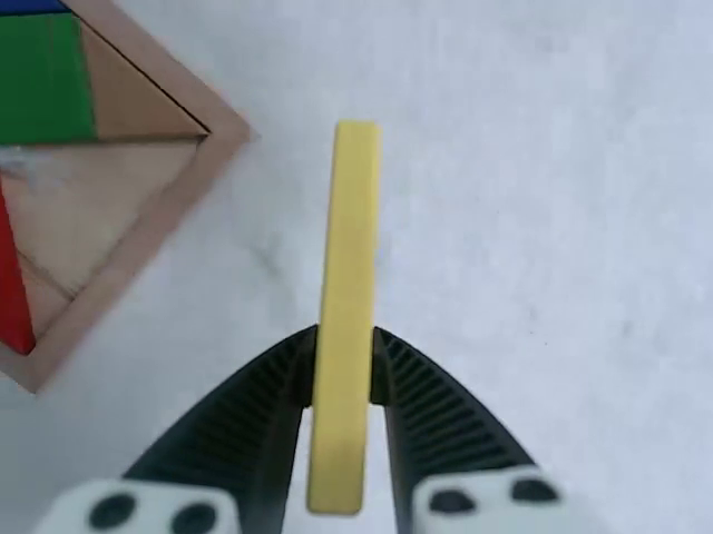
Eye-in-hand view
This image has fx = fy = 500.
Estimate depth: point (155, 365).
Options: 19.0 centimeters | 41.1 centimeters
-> 19.0 centimeters
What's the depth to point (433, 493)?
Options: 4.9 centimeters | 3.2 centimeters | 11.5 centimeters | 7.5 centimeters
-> 7.5 centimeters
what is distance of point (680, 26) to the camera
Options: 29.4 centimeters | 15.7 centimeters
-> 15.7 centimeters
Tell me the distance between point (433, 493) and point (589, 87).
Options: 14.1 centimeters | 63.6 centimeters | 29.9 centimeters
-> 14.1 centimeters
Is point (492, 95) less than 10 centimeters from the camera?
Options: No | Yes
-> No
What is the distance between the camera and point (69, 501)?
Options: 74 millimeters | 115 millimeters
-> 74 millimeters
